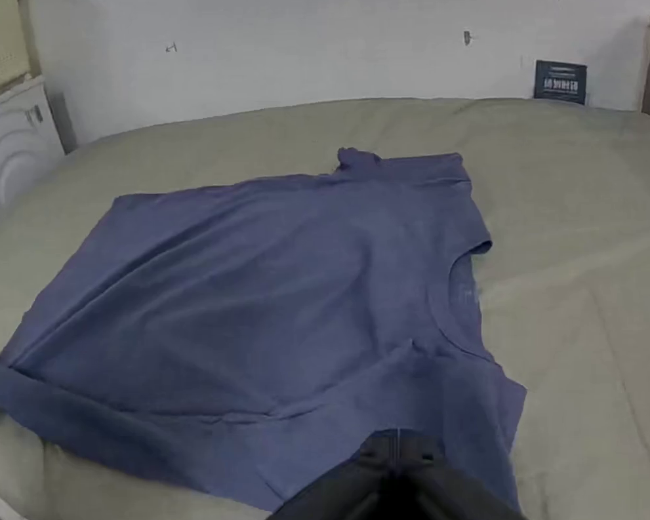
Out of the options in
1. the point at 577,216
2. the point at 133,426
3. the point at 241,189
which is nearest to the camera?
the point at 133,426

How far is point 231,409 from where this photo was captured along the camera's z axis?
28.0cm

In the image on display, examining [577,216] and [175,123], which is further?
[175,123]

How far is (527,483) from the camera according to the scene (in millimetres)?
191

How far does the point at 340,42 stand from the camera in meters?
1.018

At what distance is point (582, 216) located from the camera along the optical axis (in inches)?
15.81

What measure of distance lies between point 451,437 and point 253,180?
0.507 meters

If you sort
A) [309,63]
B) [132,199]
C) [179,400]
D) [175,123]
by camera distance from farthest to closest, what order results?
[175,123] > [309,63] > [132,199] > [179,400]

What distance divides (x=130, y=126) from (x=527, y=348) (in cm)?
154.4

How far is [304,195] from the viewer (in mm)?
528

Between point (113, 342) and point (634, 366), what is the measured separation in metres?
0.510

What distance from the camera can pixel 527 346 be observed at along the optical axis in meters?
0.278

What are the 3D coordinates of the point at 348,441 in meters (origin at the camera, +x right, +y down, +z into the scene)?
(0.012, 0.125, 0.238)

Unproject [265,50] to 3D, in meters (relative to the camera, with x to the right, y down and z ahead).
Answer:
(-0.215, -0.661, 1.074)

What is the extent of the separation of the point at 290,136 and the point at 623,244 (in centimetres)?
68.4

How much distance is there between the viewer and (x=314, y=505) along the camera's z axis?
2.73 inches

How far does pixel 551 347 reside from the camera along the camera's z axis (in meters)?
0.271

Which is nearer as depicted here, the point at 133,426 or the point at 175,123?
the point at 133,426

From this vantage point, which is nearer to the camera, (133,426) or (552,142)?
(133,426)

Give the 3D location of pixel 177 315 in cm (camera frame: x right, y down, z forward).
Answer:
(-16.0, 5.7, 38.2)

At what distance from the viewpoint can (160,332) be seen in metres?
0.367

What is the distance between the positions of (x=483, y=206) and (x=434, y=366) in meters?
0.273

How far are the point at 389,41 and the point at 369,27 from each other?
0.245 ft
